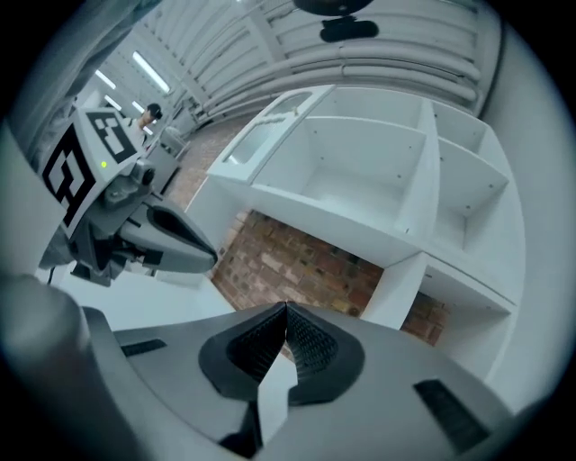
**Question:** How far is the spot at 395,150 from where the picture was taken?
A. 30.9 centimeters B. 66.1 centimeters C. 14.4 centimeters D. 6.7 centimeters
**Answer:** A

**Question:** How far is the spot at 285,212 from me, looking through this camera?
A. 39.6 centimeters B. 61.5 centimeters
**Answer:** A

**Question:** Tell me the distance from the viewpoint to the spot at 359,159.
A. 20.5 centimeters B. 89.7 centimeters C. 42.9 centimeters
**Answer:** C

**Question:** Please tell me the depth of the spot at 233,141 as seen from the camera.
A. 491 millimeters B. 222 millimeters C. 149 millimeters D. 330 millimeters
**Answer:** A

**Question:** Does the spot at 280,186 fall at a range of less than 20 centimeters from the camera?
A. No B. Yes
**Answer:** A

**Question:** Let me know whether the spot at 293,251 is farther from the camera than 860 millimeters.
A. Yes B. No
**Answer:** B

